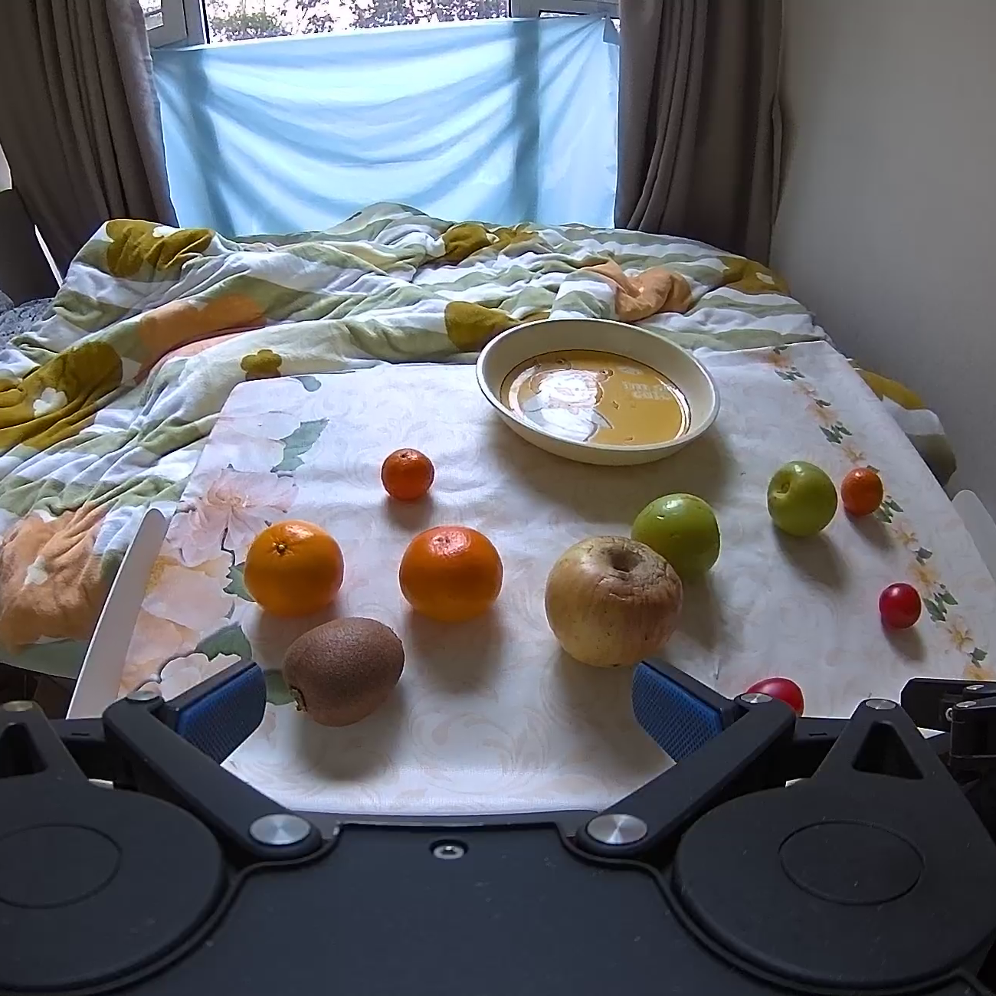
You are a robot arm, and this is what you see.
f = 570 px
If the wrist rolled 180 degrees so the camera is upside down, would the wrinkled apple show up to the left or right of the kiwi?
left

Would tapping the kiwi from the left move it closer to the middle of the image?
yes

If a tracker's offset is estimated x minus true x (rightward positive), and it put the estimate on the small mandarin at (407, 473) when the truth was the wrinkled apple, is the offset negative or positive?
negative

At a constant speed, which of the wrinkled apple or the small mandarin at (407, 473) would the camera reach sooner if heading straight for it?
the wrinkled apple

